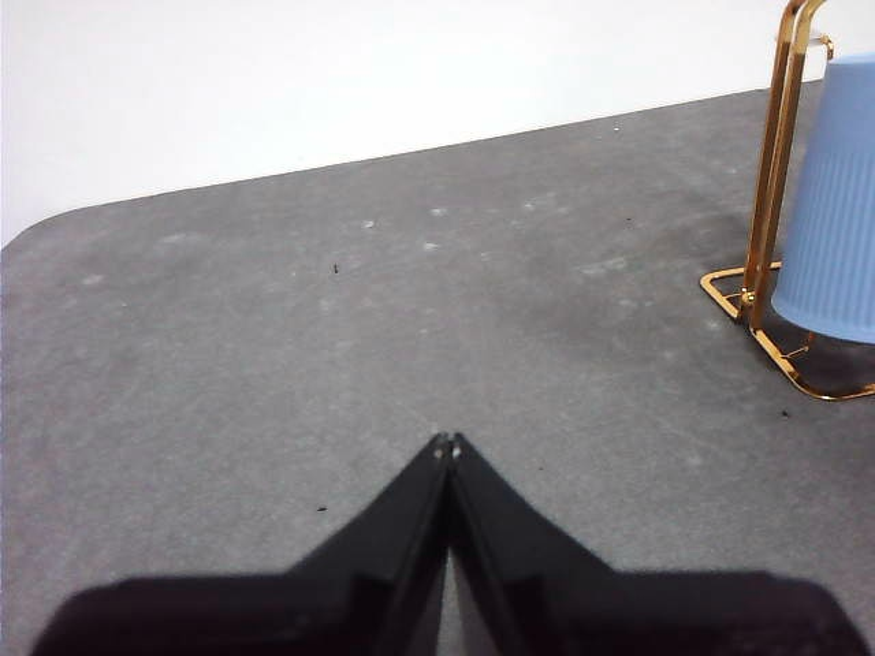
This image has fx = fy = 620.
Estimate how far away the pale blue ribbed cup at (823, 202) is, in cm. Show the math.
Physical size ≈ 10.2 cm
Endpoints: (823, 88), (823, 334)
Apparent size = 334 − 88 = 246 px
Distance = focal length × physical size ÷ apparent size = 620 × 10.2 ÷ 246 = 25.7 cm
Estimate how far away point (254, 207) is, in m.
0.64
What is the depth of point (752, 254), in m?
0.34
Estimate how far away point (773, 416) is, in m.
0.30
